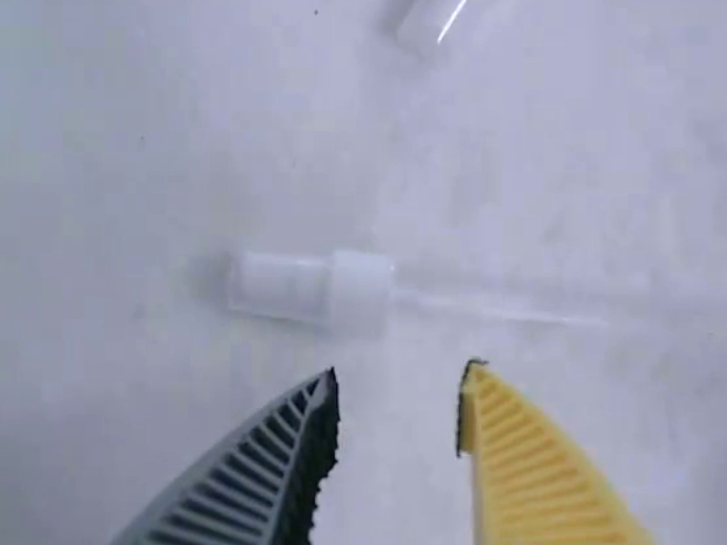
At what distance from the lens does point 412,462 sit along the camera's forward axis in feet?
0.632

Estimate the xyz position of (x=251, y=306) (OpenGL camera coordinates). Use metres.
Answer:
(-0.036, -0.011, -0.191)

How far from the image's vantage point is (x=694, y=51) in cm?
21.1

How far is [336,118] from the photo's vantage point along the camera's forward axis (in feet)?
0.666

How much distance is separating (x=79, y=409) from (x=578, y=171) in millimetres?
184

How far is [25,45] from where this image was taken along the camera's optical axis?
0.659 feet

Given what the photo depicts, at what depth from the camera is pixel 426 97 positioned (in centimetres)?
20.5

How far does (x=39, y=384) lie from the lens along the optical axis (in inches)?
7.52

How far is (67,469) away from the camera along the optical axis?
0.189 metres

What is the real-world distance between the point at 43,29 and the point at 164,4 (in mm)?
41

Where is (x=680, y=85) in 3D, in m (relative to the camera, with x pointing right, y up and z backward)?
(0.113, 0.067, -0.209)

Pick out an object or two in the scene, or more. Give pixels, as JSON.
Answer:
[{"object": "small clear cap", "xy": [436, 3]}]

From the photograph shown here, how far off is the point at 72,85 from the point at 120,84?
1.6 cm

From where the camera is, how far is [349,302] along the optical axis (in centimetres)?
18.9

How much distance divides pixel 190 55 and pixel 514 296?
5.38 inches
